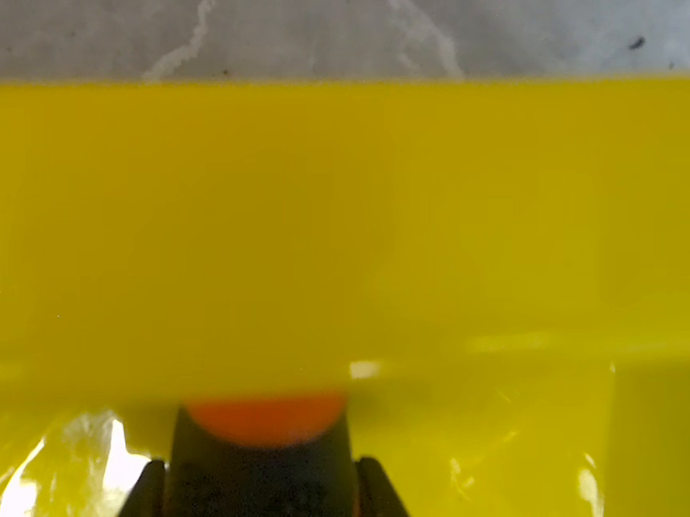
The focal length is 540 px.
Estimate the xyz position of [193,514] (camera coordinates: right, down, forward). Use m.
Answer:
(-0.021, 0.032, 0.076)

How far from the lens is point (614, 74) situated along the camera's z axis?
0.114m

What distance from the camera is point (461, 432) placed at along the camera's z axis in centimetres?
12.6

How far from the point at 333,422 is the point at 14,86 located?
7.6cm

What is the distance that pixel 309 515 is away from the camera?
77mm

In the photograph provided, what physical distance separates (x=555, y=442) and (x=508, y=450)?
0.035 feet

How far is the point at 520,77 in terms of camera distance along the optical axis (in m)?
0.109

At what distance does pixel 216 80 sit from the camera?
0.309 ft

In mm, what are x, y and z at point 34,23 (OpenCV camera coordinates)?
(-55, -39, 84)

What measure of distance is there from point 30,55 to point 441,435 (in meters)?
0.109

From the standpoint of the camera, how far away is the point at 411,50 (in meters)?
0.102

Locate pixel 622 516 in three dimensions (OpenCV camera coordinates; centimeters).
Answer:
(5.8, 5.0, 13.2)

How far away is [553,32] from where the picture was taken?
0.355 feet

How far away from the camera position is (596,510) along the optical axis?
137 millimetres

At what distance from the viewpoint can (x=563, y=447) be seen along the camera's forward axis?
132 mm

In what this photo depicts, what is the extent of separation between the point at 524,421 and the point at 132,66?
4.22 inches
